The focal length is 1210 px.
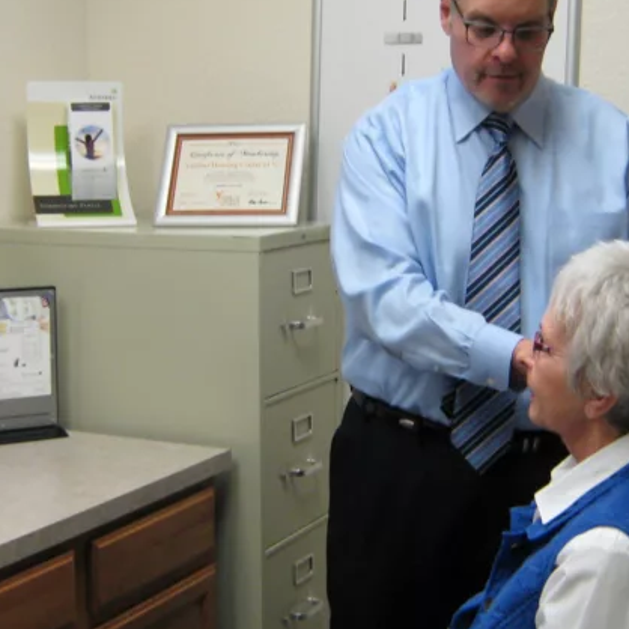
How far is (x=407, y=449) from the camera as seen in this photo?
202 cm

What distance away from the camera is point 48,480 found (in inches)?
84.1

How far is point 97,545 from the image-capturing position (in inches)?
81.1

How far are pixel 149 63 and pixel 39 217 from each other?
57 cm

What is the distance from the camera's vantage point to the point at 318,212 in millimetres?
2832

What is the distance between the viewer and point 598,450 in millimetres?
1444

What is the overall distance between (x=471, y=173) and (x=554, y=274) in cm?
22

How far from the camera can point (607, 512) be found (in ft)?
4.33

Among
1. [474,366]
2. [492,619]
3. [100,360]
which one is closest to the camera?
[492,619]

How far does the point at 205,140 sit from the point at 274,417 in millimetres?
694

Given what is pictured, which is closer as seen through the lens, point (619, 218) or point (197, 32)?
point (619, 218)

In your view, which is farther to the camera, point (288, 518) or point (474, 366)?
point (288, 518)

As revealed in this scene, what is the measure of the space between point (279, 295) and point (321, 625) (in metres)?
0.79

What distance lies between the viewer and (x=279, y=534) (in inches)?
99.3

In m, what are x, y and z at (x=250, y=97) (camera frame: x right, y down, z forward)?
(-0.15, -0.52, 2.88)

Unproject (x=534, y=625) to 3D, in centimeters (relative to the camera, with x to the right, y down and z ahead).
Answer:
(25, 35, 138)

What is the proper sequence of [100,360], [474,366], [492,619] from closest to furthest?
[492,619]
[474,366]
[100,360]

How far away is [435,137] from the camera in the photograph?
2047 millimetres

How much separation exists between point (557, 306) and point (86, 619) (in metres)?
1.08

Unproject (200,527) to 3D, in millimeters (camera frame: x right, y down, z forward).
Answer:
(-220, 413, 2345)

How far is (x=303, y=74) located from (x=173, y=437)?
36.2 inches

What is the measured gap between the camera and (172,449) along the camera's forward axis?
241 cm
